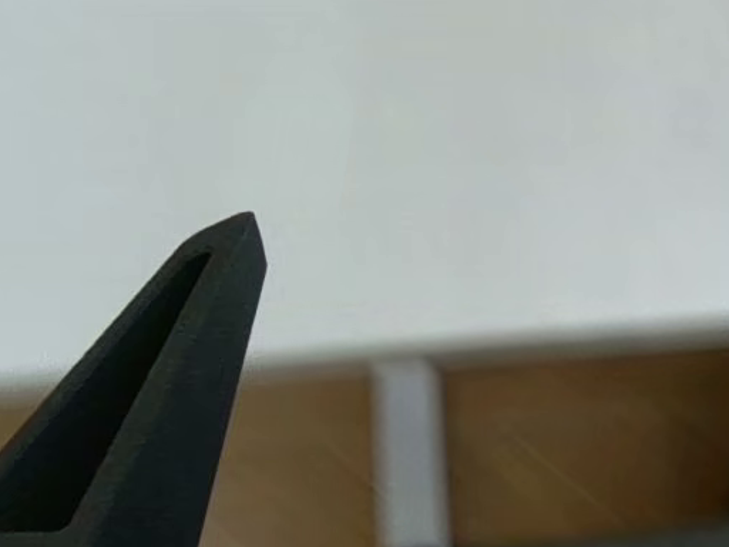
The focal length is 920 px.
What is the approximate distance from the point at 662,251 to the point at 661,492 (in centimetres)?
64.0

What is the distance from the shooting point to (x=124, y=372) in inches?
3.91

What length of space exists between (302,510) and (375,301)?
67.5 centimetres

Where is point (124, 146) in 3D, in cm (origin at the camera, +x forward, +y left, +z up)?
(37.4, 8.8, 4.8)

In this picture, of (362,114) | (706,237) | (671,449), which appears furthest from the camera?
(671,449)

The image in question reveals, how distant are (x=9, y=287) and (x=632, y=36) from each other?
9.85 inches

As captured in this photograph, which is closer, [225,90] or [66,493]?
[66,493]

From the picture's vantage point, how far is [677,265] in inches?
12.15

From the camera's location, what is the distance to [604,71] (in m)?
0.351

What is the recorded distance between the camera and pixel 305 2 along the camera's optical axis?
0.392 m

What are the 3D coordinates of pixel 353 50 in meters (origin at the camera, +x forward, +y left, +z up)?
(0.376, 0.003, 0.089)

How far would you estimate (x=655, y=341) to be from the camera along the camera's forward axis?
11.97 inches

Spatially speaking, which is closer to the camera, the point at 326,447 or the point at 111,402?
the point at 111,402

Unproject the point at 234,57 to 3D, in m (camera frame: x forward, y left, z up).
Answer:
(0.385, 0.050, 0.086)

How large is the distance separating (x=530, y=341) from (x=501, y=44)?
12.8 cm

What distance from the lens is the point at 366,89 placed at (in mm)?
366

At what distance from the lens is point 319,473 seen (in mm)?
969

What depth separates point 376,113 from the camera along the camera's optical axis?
0.361 meters

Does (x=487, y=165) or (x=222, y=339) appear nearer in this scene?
(x=222, y=339)

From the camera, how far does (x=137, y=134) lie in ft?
1.233

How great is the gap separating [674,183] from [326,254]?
12.9 centimetres

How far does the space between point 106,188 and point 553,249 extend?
168mm

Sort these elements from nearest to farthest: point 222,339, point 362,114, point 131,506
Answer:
point 131,506
point 222,339
point 362,114
